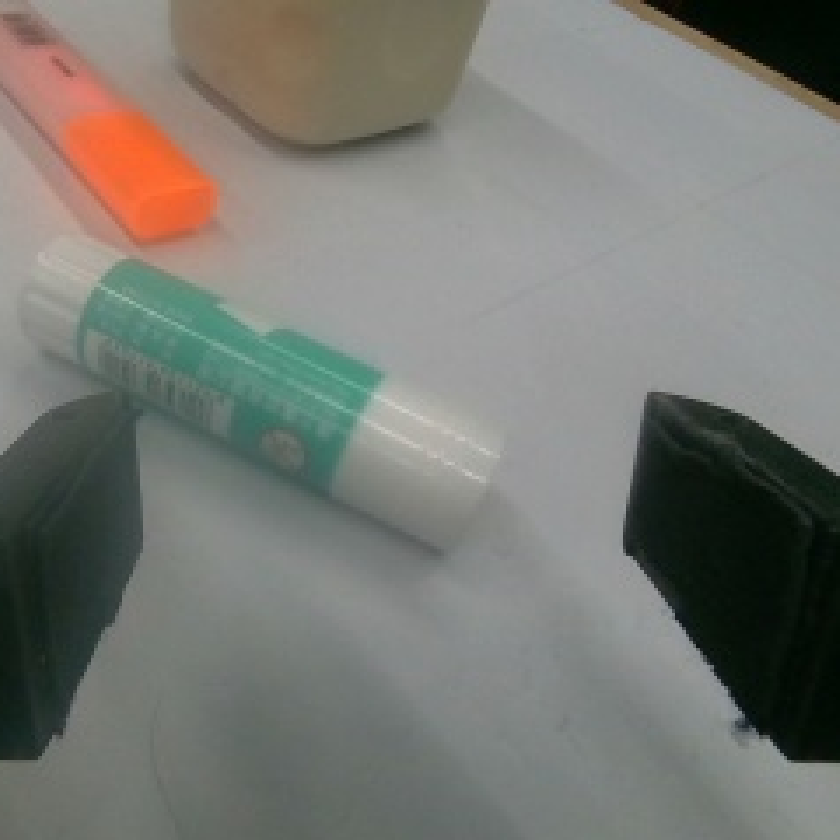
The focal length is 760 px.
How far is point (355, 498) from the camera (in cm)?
14.1
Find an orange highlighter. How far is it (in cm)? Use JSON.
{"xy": [92, 117], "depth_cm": 20.1}
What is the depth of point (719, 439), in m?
0.086
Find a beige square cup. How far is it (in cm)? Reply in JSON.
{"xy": [330, 57], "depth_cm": 21.2}
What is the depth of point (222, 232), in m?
0.204
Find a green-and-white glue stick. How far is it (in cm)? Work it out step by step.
Position in the image: (260, 390)
Opposite edges: (28, 273), (483, 498)
Apparent size = sqrt((483 - 28)^2 + (498 - 273)^2) = 508 px
True size ≈ 9.6 cm
Distance from the camera = focal length * true size / apparent size = 760 * 9.6 / 508 = 14.4 cm
